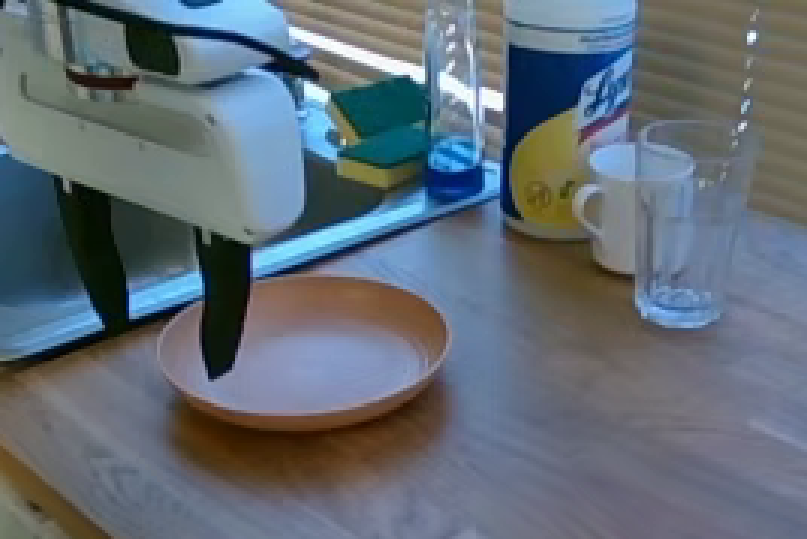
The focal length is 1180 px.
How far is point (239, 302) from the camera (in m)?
0.64
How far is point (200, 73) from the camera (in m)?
0.52
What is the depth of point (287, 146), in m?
0.56
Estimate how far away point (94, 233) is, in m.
0.66
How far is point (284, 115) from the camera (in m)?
0.56
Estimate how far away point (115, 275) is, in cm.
68.2
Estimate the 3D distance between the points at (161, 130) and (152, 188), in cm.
3.2
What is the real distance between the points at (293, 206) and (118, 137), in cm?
10.0
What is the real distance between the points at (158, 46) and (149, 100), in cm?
4.4
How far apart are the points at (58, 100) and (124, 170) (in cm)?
5.6
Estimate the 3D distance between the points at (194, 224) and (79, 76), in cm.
8.7
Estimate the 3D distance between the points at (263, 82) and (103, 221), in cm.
16.0
